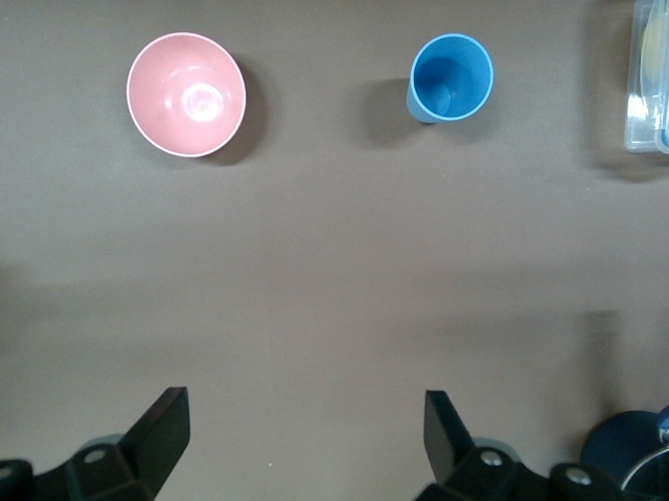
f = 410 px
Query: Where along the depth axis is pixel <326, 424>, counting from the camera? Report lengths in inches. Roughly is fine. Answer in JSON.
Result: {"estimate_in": 23}
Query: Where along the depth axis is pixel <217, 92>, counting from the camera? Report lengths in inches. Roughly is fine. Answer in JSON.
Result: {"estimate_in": 20}
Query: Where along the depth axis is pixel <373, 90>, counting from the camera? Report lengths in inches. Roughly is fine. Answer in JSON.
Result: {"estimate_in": 20}
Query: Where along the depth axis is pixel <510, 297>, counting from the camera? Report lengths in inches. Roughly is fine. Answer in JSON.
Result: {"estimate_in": 21}
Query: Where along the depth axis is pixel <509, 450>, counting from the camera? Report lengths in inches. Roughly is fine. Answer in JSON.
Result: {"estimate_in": 23}
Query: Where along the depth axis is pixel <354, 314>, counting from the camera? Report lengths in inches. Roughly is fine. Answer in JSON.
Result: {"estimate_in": 22}
